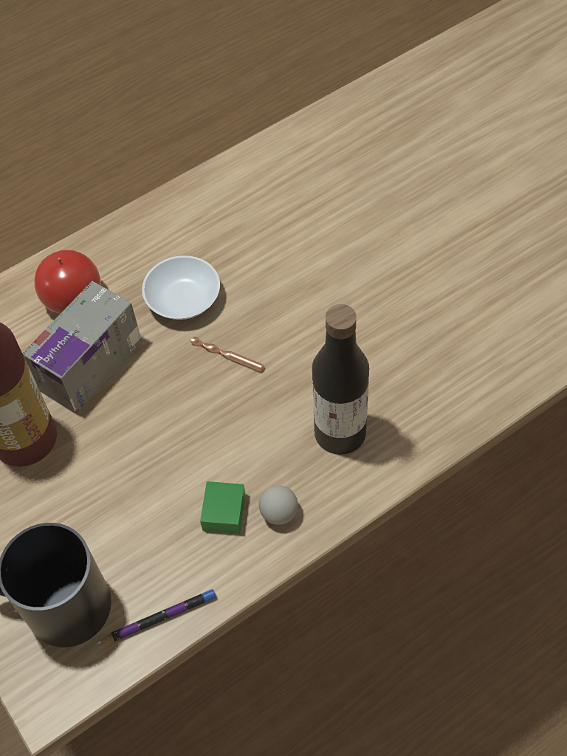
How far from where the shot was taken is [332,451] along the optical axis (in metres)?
1.207

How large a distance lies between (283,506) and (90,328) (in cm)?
30.6

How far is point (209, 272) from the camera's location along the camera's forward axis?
4.366 ft

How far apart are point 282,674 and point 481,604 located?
1.244 ft

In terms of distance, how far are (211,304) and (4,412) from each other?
0.301 metres

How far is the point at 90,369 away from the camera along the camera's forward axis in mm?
1230

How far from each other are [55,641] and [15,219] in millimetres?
1535

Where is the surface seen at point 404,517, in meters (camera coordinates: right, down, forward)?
(0.229, 0.264, 2.003)

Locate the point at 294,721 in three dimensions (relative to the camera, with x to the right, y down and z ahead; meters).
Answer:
(0.020, 0.588, 1.813)

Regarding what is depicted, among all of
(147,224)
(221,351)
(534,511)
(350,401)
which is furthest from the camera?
(534,511)

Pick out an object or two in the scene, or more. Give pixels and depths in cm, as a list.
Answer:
- bottle (340, 385): 108.8 cm
- pen (159, 616): 110.8 cm

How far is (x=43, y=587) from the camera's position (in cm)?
113.7

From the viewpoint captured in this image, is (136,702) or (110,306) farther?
(136,702)

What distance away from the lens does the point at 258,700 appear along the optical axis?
1.835 m

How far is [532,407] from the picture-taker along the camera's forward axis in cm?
123.2

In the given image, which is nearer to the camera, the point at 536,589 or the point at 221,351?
the point at 221,351

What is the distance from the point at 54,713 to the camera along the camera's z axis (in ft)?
3.509

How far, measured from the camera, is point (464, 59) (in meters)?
1.542
